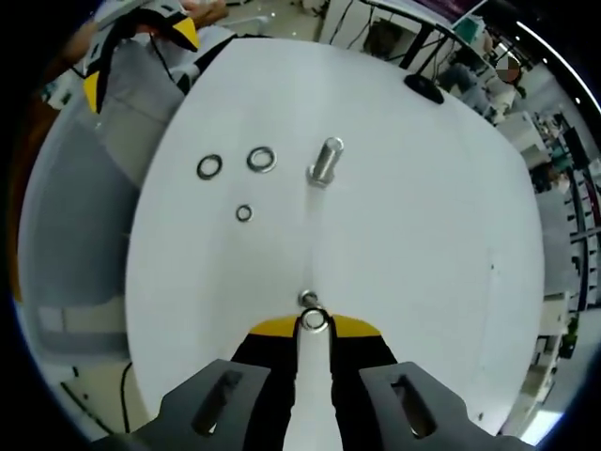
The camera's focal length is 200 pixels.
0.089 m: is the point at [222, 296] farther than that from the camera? Yes.
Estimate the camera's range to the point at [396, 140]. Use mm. 268 mm.
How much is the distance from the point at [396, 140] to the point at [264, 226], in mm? 237 mm.
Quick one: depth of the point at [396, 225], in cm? 23 cm.
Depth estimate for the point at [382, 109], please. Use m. 0.28 m.
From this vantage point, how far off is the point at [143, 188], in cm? 19 cm.
